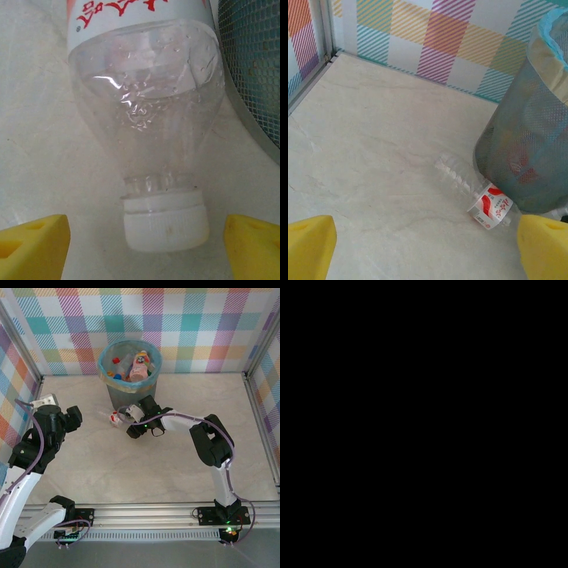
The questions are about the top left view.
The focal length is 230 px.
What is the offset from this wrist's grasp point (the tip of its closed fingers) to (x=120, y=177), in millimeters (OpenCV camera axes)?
(-14, -15, 34)

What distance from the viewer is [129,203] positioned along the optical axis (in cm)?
8.2

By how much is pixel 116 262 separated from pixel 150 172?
0.064m

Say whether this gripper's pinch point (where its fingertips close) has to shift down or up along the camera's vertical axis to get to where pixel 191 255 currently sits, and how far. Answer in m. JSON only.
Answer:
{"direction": "down", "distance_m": 0.023}

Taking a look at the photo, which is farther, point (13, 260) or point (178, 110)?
point (178, 110)

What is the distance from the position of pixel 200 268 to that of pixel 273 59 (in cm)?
9.8

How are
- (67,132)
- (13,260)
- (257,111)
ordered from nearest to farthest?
(13,260) < (257,111) < (67,132)

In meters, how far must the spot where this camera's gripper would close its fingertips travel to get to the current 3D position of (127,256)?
0.036

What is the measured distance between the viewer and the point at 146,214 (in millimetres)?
77

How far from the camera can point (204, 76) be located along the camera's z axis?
85 millimetres

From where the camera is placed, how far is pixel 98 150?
132mm

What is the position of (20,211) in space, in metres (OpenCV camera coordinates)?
(-0.068, 0.040, 0.130)

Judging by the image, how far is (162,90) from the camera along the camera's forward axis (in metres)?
0.081

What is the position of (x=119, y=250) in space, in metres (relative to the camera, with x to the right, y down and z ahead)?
(-0.010, 0.058, 0.119)

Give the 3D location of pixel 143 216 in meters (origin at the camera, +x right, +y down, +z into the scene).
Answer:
(0.001, 0.026, 0.077)

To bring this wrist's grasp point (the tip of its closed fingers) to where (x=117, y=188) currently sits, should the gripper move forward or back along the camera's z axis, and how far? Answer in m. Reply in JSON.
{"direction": "forward", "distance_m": 0.033}

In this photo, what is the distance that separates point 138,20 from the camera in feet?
0.245

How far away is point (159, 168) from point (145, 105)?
0.024 meters

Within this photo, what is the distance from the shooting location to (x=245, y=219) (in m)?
0.082

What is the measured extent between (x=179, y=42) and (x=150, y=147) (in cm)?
3.8

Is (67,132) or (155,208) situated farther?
(67,132)

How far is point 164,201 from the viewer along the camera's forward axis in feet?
0.253

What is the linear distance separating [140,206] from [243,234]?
3.6 cm

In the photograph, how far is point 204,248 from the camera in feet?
0.372

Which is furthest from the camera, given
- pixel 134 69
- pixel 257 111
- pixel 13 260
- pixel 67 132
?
pixel 67 132

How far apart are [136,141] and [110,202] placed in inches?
2.08

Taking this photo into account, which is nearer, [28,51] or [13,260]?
[13,260]
